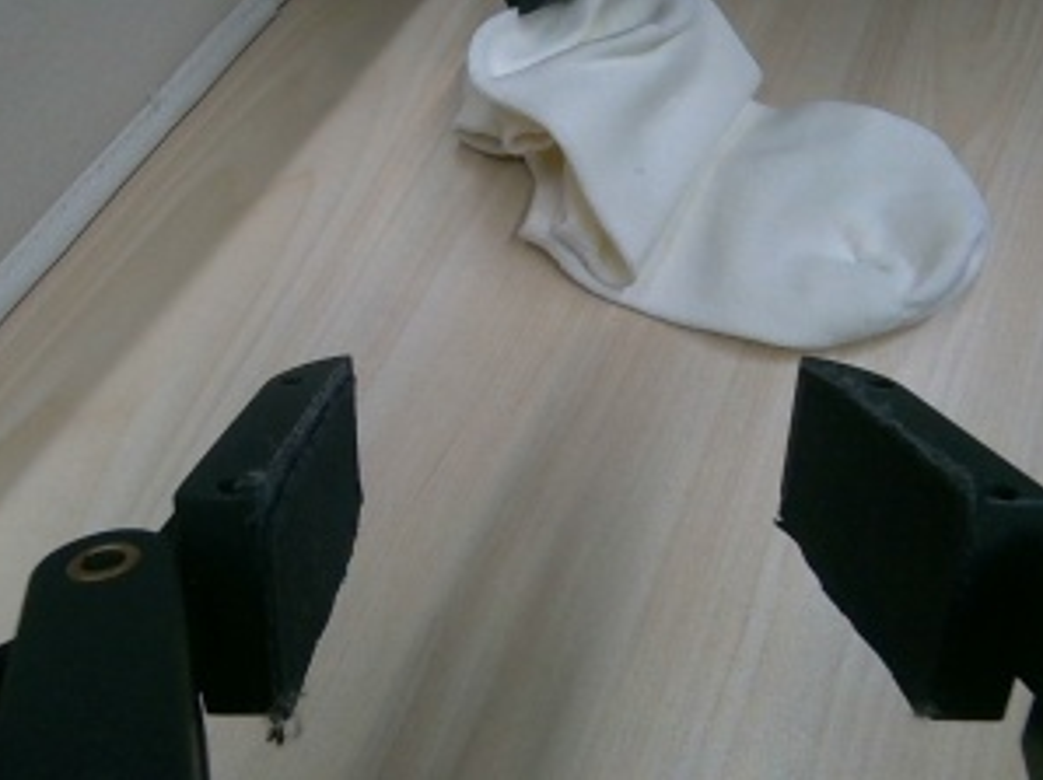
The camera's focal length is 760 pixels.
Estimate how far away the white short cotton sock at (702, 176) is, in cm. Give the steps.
True span ~ 14.3 cm
Edges: (478, 39), (926, 313)
Span in the image = sqrt((926 - 478)**2 + (313 - 39)**2) = 525 px
Depth = focal length * true span / span in the image = 760 * 14.3 / 525 = 20.7 cm
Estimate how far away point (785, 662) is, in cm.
17.1
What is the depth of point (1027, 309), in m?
0.210
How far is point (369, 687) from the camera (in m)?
0.166
